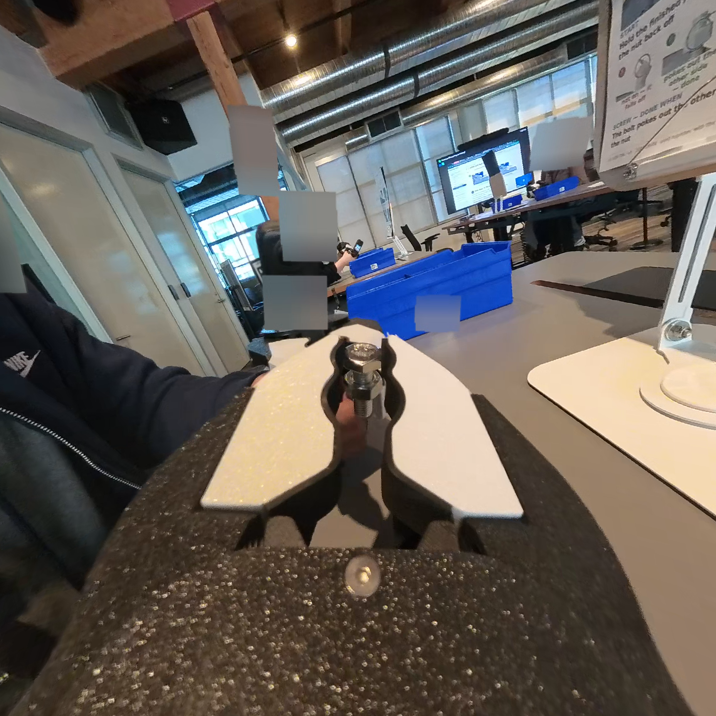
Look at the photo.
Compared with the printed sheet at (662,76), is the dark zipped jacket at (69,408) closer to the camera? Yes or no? No
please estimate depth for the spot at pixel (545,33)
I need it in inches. Approx. 168.6 in
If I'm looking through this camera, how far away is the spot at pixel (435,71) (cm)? Approx. 431.9 cm
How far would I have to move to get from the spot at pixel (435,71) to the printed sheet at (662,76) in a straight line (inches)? Approx. 222.8 in
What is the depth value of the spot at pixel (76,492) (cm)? Approx. 27.6 cm
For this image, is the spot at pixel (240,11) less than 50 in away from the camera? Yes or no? No
